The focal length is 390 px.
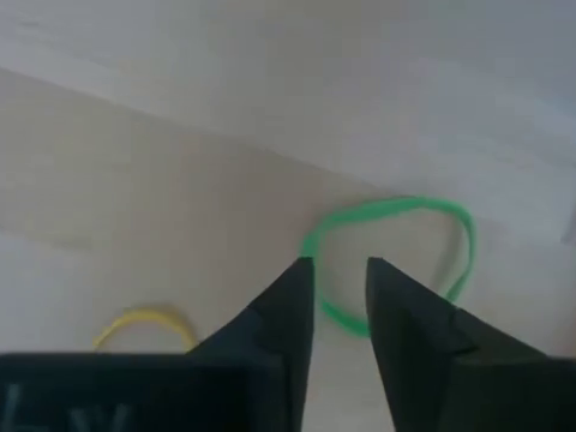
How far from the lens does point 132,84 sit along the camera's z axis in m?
0.122

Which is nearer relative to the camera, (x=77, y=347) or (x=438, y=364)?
(x=438, y=364)

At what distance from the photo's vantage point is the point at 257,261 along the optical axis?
13.3cm

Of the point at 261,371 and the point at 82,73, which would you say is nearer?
the point at 261,371

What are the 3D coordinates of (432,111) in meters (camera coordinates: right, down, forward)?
(0.050, -0.036, 0.133)

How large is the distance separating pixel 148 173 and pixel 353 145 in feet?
0.222

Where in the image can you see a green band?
[401, 259]

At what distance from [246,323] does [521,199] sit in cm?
12.1

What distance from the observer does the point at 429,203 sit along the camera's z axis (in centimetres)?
13.7

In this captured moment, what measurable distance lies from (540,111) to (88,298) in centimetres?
17.0

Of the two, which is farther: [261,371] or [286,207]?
[286,207]

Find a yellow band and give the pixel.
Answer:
(142, 324)

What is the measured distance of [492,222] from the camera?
14.1cm

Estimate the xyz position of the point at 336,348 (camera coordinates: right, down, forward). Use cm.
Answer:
(1.8, 4.8, 14.1)

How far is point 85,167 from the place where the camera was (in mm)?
124

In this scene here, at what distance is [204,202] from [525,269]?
0.398 feet

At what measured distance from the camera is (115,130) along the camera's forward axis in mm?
123

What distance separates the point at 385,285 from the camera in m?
0.087

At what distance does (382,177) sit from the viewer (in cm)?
13.4
